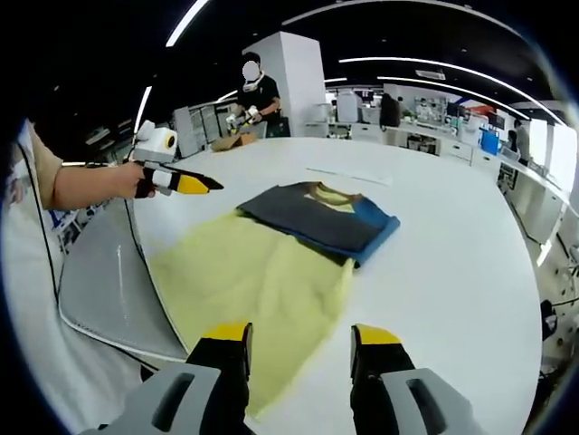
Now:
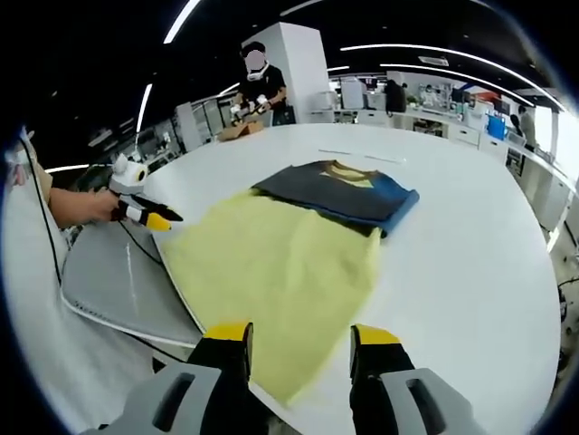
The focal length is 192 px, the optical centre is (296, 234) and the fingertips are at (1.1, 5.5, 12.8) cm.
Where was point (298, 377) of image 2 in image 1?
[266, 396]
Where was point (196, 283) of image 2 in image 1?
[180, 301]
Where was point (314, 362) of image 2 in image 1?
[280, 383]
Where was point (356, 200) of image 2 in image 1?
[335, 227]
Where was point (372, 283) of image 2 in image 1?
[340, 313]
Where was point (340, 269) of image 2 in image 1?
[312, 298]
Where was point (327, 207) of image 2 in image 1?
[305, 234]
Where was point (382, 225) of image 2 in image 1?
[355, 256]
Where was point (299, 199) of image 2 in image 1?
[280, 224]
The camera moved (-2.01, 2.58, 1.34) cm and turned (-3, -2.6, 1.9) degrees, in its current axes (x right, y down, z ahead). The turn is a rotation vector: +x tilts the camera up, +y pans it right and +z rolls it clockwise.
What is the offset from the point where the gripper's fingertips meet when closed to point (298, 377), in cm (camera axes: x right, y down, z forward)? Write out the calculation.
In image 1: (266, 396)
Lens distortion: too large to triangulate
Depth by eye ≈ 13.1 cm
Right of the camera ≈ 0.2 cm
Down from the camera ≈ 12.2 cm
Offset = (right, down, depth) - fingertips = (0.2, 12.2, 13.1) - (1.1, 5.5, 12.8) = (-0.9, 6.7, 0.3) cm
Between the fingers? no
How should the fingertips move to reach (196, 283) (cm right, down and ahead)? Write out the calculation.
In image 1: (180, 301)
Lens distortion: too large to triangulate
Depth by eye ≈ 23.9 cm
Right of the camera ≈ -14.2 cm
Down from the camera ≈ 6.9 cm
Offset = (right, down, depth) - fingertips = (-14.2, 6.9, 23.9) - (1.1, 5.5, 12.8) = (-15.3, 1.4, 11.1) cm
Between the fingers? no
